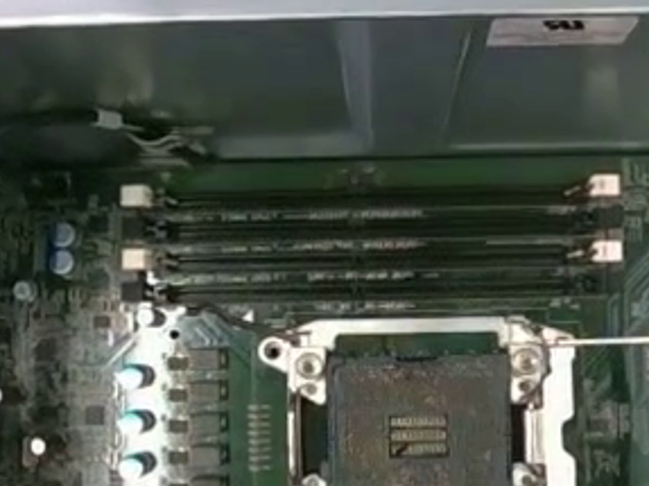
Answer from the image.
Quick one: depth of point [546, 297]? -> Depth: 0.290 m.
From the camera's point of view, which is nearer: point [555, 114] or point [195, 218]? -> Point [555, 114] is closest.
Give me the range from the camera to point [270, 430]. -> Around 0.291 m.
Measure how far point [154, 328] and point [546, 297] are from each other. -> I'd say 0.128 m.
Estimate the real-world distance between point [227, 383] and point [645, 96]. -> Estimated: 0.155 m.
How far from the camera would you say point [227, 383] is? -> Roughly 0.292 m from the viewpoint.
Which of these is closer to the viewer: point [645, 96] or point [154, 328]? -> That's point [645, 96].
